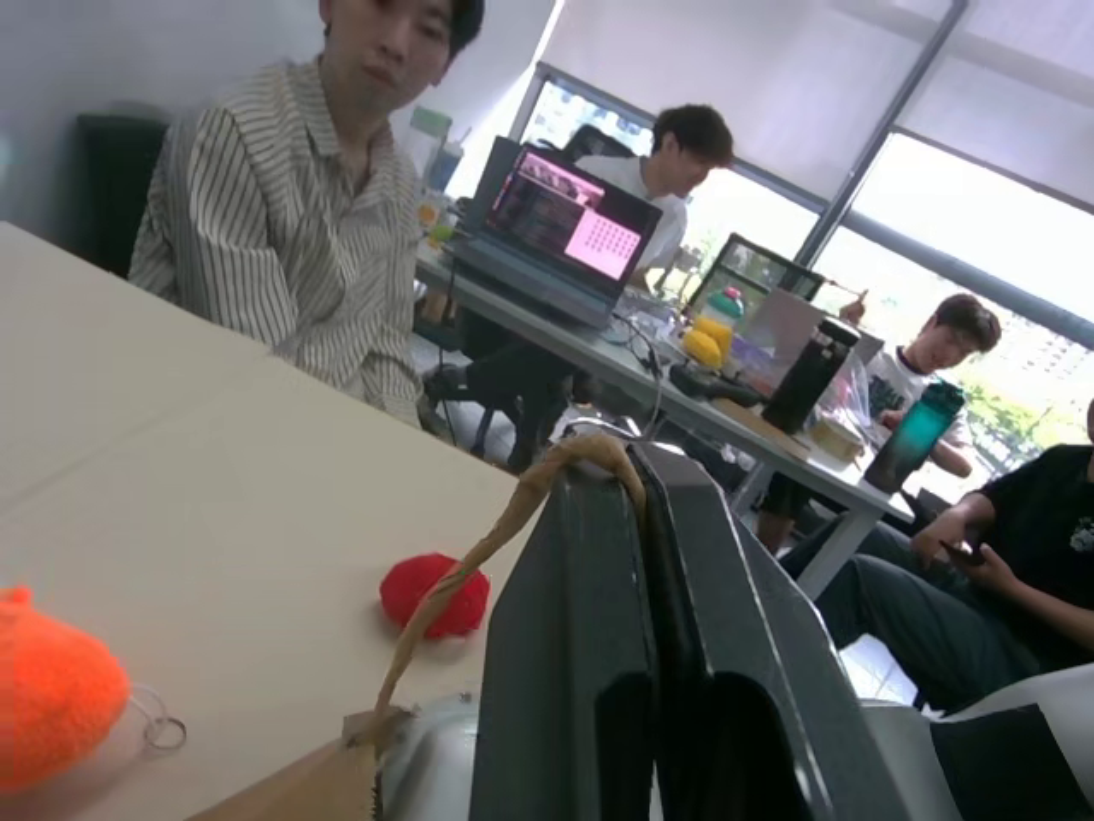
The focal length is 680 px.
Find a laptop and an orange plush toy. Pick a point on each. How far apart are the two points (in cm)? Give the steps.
Laptop: at (559, 235), depth ≈ 141.7 cm
Orange plush toy: at (62, 683), depth ≈ 26.0 cm
Offset across the image ≈ 53.1 cm
Depth offset = 141.7 - 26.0 = 115.7 cm
Total distance = sqrt(offset across the image^2 + depth offset^2) = sqrt(53.1^2 + 115.7^2) = 127.3 cm
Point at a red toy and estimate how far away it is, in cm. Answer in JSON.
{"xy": [412, 577], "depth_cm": 42.9}
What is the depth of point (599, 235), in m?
1.406
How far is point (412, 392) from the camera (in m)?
1.145
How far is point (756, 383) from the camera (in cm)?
142.9
